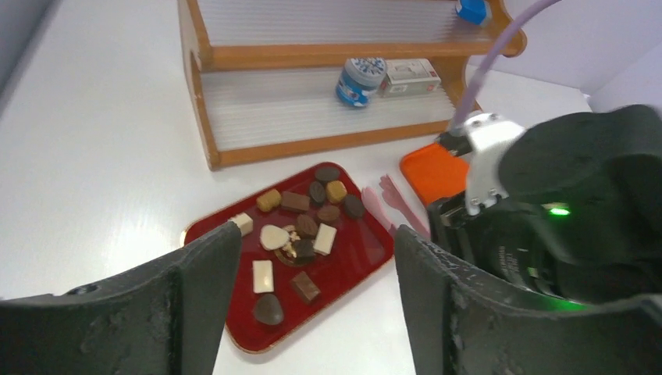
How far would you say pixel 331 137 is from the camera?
51.2 cm

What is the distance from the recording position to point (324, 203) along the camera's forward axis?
0.47 metres

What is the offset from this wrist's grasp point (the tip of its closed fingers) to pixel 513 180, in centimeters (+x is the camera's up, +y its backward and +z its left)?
(2.2, -2.2, -10.0)

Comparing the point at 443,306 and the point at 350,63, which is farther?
the point at 350,63

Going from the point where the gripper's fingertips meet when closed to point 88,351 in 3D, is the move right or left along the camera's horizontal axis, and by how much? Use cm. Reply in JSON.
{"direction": "left", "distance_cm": 3.5}

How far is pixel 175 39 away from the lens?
1.775 ft

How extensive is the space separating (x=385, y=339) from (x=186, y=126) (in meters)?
0.39

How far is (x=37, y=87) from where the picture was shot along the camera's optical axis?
436 mm

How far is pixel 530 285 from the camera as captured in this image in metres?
0.23

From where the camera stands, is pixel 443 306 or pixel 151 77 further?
pixel 151 77

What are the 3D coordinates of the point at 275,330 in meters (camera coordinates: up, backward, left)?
(-0.157, -0.373, 0.061)

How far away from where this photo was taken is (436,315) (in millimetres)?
88

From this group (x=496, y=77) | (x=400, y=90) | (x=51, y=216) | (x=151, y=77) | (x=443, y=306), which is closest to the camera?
(x=443, y=306)

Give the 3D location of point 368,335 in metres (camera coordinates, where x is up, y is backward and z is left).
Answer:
(-0.176, -0.406, -0.046)

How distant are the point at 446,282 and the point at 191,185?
40.7 cm

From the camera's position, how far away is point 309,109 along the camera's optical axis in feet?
1.79

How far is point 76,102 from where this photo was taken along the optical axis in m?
0.44

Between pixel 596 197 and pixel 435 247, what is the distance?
3.56 inches

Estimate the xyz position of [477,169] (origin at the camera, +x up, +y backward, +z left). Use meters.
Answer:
(0.015, -0.249, -0.109)

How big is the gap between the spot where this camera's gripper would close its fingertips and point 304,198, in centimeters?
30.2

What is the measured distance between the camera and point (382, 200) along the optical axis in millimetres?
507

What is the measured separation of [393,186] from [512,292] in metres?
0.45

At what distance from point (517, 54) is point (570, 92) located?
1.359 feet

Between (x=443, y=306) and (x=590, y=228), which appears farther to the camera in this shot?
(x=590, y=228)

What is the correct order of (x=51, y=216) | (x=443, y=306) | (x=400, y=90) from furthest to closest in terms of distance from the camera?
(x=400, y=90)
(x=51, y=216)
(x=443, y=306)

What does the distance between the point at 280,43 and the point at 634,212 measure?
35.1 cm

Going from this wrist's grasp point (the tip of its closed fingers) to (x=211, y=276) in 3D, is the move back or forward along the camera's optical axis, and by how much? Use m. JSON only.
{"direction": "back", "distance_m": 0.039}
